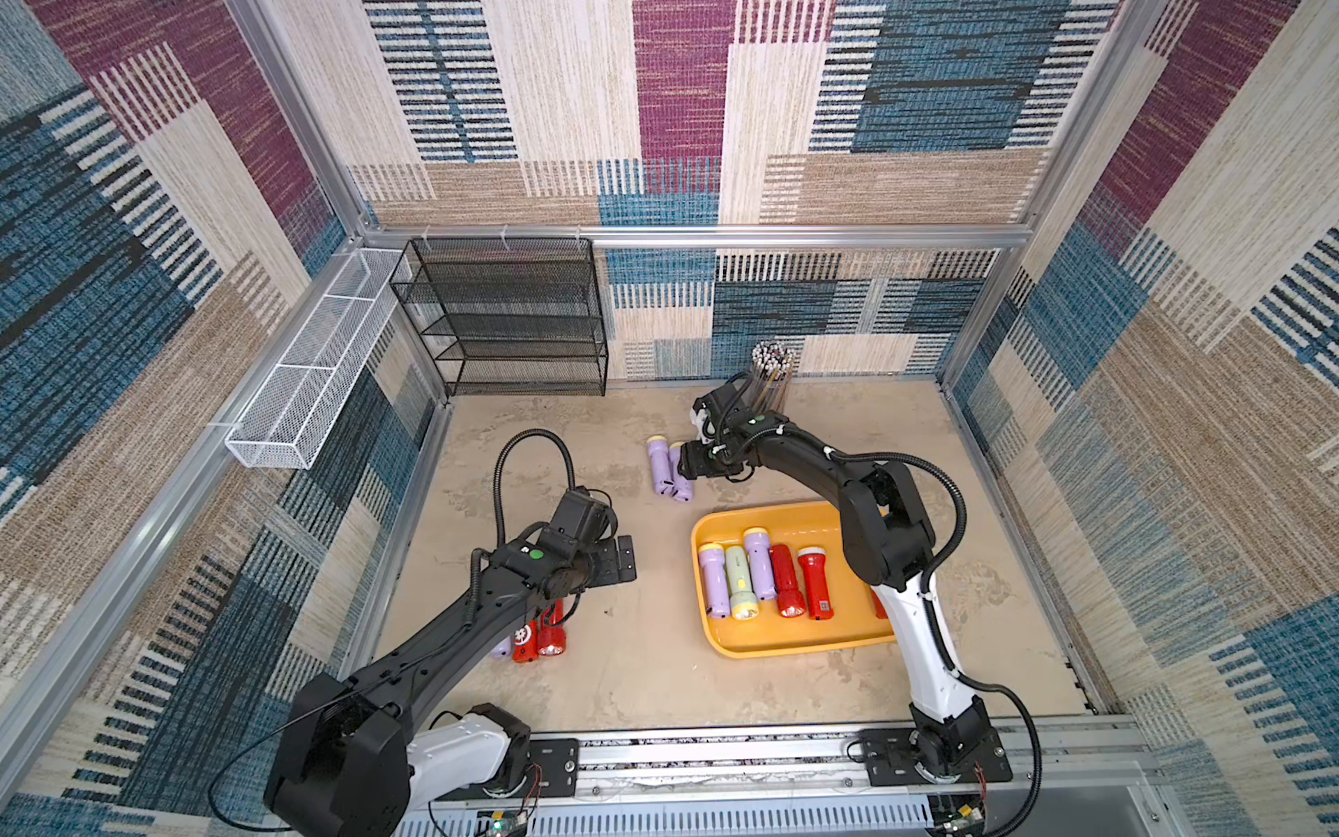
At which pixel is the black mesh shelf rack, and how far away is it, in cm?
(496, 312), 111.0 cm
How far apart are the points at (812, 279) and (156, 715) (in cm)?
115.2
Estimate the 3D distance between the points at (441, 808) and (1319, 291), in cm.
118.5
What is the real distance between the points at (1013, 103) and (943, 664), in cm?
82.8
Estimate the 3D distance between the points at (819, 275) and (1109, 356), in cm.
49.4
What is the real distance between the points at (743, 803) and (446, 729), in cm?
41.9
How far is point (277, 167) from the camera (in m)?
0.768
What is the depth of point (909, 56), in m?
0.757
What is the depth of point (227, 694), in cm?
66.8
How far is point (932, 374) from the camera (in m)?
1.260
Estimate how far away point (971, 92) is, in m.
0.800
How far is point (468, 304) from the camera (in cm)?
108.6
